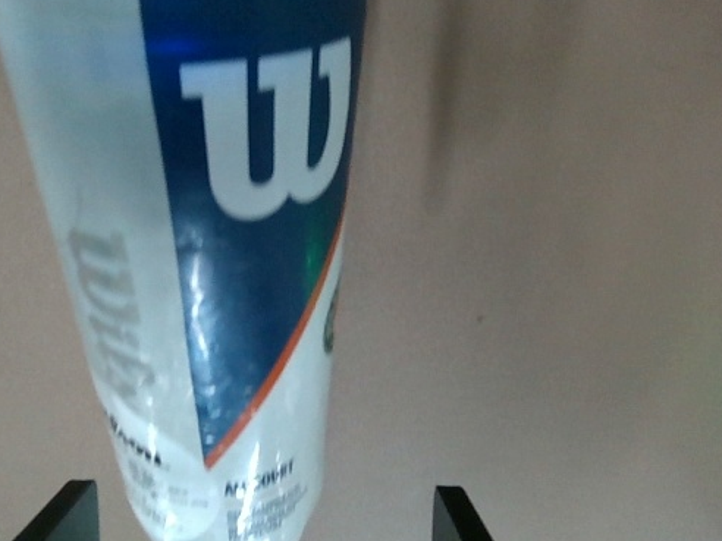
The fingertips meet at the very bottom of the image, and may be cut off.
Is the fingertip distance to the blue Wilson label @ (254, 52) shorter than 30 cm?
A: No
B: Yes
B: Yes
